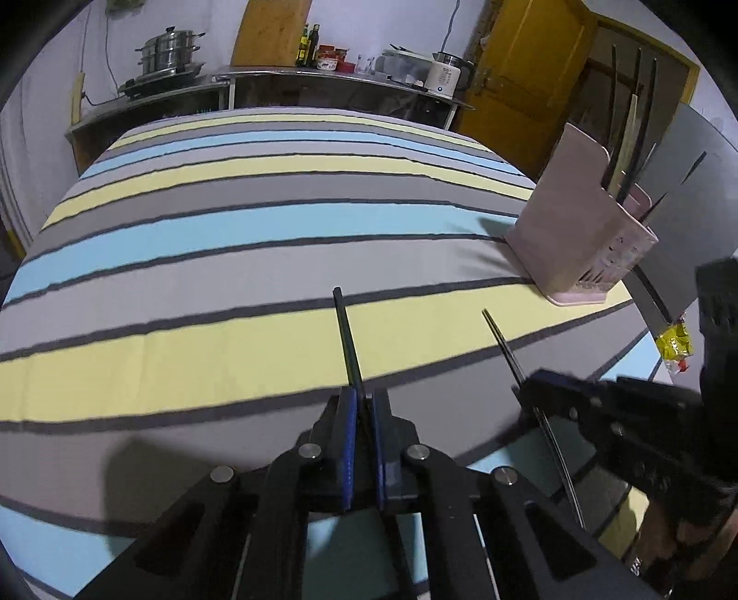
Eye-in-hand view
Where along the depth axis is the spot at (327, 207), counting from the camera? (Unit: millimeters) 212 mm.
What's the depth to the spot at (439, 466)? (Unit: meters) 0.071 m.
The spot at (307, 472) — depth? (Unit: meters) 0.073 m.
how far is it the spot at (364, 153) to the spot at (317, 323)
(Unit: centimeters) 25.6 cm.
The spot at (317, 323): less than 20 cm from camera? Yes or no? Yes.
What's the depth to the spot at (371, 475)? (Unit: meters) 0.108 m.
